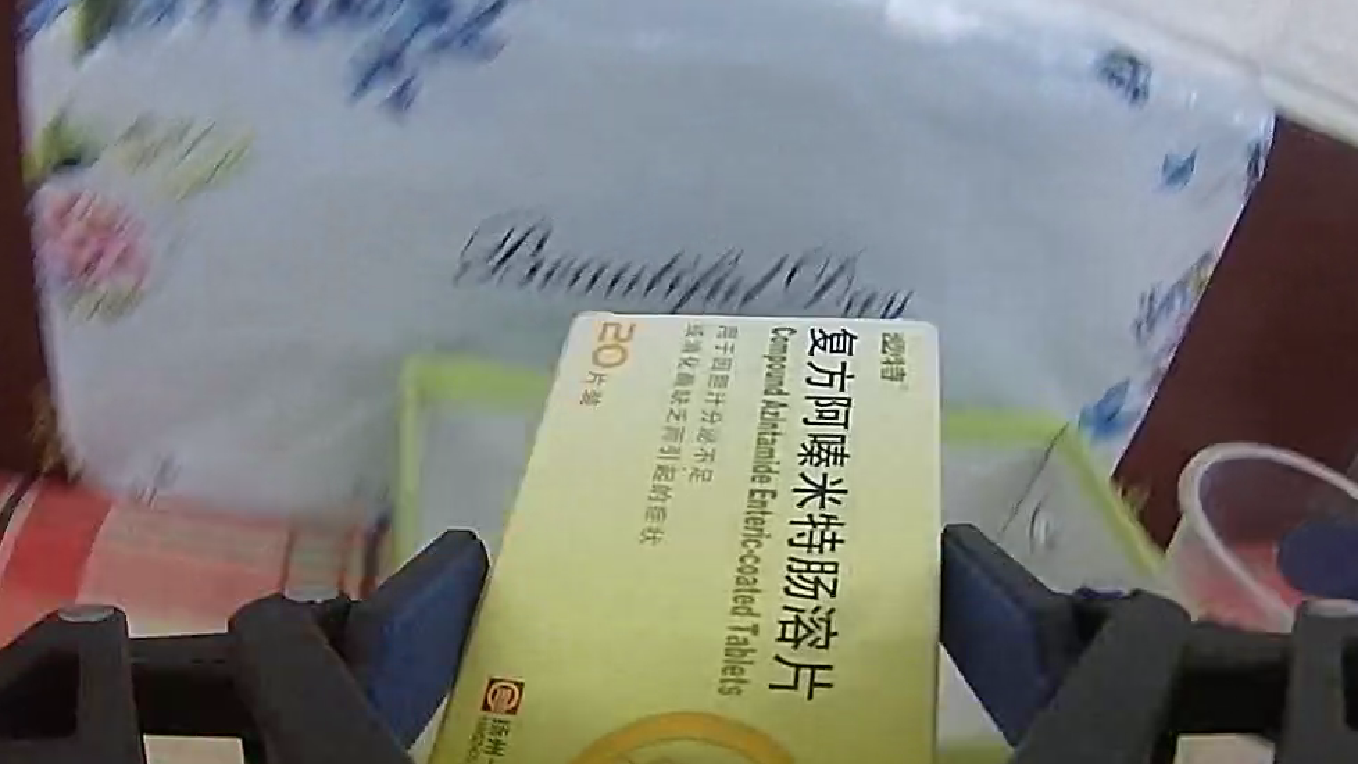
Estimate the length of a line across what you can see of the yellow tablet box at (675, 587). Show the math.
Actual size ≈ 5.8 cm
Edge pixels: (486, 583), (937, 593)
Apparent size = √((937 − 486)² + (593 − 583)²) = 451 px
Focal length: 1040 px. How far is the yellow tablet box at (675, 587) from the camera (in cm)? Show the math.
Depth = focal length × actual size ÷ apparent size = 1040 × 5.8 ÷ 451 = 13.4 cm
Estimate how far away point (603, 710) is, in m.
0.117
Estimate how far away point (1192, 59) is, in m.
0.396
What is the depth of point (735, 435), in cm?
14.2
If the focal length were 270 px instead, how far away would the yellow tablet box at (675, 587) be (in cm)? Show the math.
Depth = focal length × actual size ÷ apparent size = 270 × 5.8 ÷ 451 = 3.5 cm
